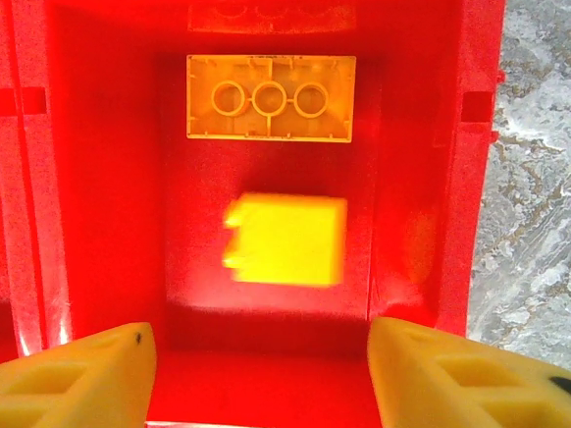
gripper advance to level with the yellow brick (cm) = 6
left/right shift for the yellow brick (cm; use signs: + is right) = 1
